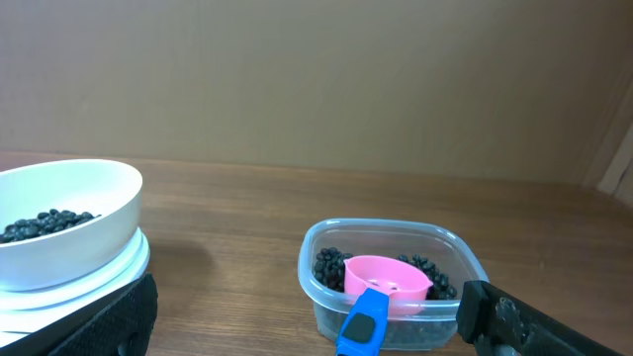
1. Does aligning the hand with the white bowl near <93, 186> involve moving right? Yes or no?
no
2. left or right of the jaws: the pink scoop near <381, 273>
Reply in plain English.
Aligning the TCP with the pink scoop near <381, 273> requires a shift to the right.
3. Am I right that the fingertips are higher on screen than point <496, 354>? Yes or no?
Yes.
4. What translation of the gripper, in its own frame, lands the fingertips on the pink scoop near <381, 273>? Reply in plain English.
In gripper coordinates, the offset from the fingertips to the pink scoop near <381, 273> is 6.6 cm right, 14.7 cm down and 17.8 cm forward.
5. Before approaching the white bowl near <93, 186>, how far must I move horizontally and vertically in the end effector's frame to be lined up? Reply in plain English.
To line the gripper up with the white bowl near <93, 186> in its own frame, it should move 26.1 cm left and 9.4 cm down.
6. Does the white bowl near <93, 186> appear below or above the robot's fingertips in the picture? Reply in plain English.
In the picture, the white bowl near <93, 186> is above the robot's fingertips.
